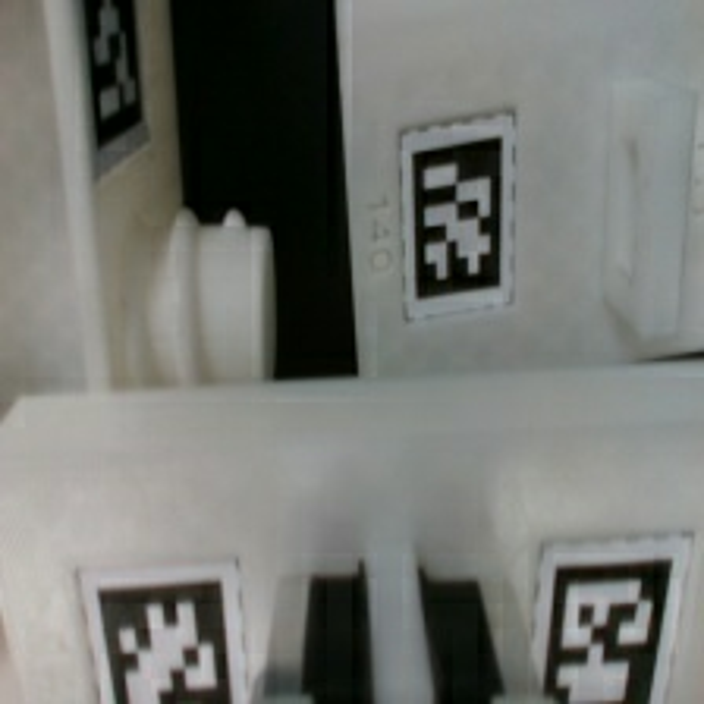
**Question:** What distance is pixel column 136, row 51 from the camera at?
A. 4.4 centimetres B. 9.1 centimetres C. 2.1 centimetres
**Answer:** B

**Question:** What distance is pixel column 224, row 297 from the camera at?
A. 8.8 centimetres B. 4.5 centimetres
**Answer:** A

**Question:** What distance is pixel column 451, row 146 from the camera at?
A. 22.9 centimetres B. 15.9 centimetres C. 7.7 centimetres D. 11.1 centimetres
**Answer:** D

**Question:** What distance is pixel column 403, row 356 from the camera at?
A. 40.9 centimetres B. 12.0 centimetres C. 75.5 centimetres D. 22.2 centimetres
**Answer:** B

**Question:** What distance is pixel column 548, row 535 from the camera at?
A. 1.2 centimetres B. 2.2 centimetres C. 7.4 centimetres D. 4.0 centimetres
**Answer:** C

**Question:** What distance is pixel column 457, row 551 from the camera at?
A. 7.4 centimetres B. 13.8 centimetres
**Answer:** A

